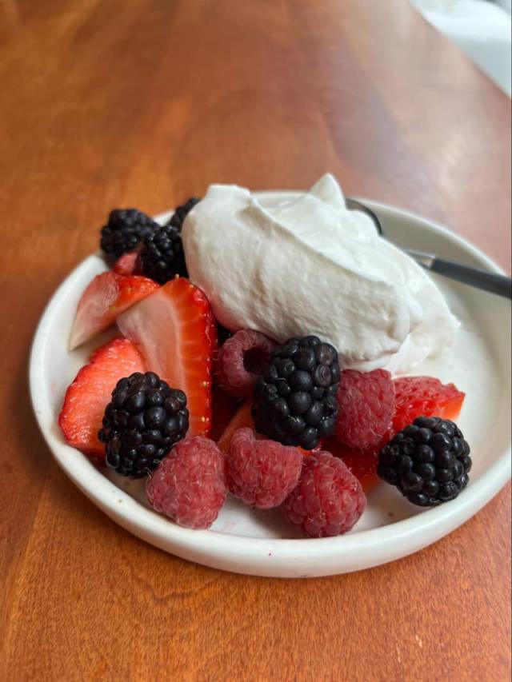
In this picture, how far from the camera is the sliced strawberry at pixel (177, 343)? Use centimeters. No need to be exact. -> 22cm
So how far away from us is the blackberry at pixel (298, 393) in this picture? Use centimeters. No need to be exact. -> 20cm
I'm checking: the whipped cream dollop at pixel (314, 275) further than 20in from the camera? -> no
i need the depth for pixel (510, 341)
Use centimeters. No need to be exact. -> 26cm
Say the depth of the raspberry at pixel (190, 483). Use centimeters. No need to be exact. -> 19cm
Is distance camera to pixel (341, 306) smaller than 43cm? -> yes
